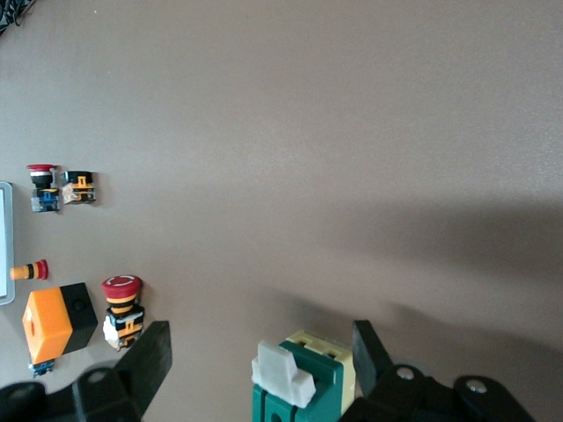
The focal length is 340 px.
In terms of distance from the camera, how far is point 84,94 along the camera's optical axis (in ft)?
1.533

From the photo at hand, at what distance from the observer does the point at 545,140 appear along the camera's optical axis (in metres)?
0.143

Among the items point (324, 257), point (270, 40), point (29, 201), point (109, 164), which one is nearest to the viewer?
point (324, 257)

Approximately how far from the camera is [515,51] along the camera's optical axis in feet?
0.487

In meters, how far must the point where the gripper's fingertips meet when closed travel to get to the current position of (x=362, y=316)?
0.070

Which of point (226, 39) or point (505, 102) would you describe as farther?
point (226, 39)

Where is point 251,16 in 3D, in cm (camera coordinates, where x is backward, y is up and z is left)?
(-25.4, 14.7, 2.4)

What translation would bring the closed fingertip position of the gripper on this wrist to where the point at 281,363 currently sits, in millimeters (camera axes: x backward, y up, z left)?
(-14, -19, -9)

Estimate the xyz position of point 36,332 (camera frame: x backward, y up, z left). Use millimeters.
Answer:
(-441, -158, 324)

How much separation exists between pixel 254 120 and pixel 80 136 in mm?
354

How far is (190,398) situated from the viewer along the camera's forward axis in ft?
1.078

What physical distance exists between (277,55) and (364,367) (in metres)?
0.205

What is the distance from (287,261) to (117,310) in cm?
23.4

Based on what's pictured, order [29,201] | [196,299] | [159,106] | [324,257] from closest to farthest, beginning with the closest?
[324,257] < [196,299] < [159,106] < [29,201]

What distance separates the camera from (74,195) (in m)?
0.437

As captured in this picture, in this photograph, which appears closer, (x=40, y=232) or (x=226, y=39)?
(x=226, y=39)

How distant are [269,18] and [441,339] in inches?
9.20

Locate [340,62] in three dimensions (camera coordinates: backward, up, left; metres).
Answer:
(-0.205, 0.091, -0.035)

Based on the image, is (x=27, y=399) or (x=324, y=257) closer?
(x=27, y=399)

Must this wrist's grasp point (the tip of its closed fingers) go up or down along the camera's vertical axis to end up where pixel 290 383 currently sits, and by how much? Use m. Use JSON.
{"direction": "down", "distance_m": 0.029}

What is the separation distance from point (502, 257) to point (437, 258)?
2.9cm

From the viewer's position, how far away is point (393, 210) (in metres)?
0.188

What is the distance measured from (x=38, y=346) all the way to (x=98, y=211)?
191 millimetres

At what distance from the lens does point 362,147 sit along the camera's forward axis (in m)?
0.198

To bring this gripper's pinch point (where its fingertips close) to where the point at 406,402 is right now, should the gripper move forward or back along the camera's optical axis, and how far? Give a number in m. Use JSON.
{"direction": "back", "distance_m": 0.071}

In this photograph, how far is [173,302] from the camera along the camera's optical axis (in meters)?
0.339

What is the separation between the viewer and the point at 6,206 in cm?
76.8
